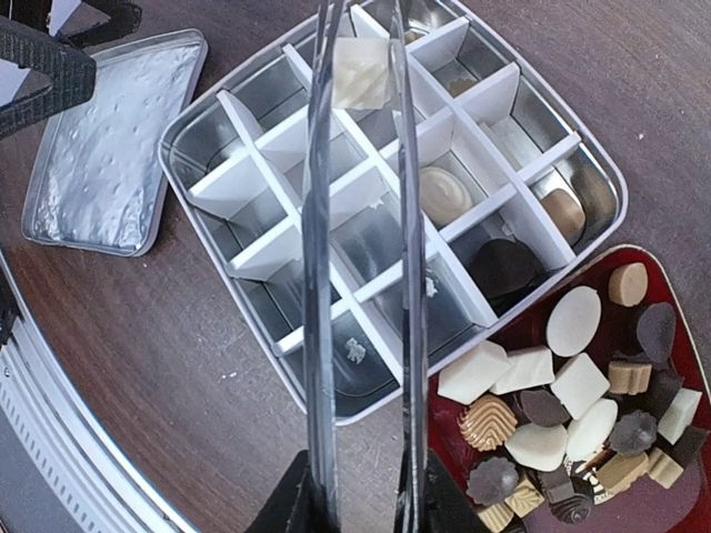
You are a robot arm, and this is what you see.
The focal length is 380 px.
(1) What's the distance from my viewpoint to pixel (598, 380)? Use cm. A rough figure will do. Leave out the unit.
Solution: 17
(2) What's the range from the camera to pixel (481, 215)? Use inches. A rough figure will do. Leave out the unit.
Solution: 6
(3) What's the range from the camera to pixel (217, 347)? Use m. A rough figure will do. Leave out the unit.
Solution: 0.22
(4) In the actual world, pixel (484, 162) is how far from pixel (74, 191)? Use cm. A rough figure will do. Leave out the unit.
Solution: 32
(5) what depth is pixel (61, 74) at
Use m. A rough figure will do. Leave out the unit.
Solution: 0.08
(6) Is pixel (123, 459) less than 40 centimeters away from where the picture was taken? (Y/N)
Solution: Y
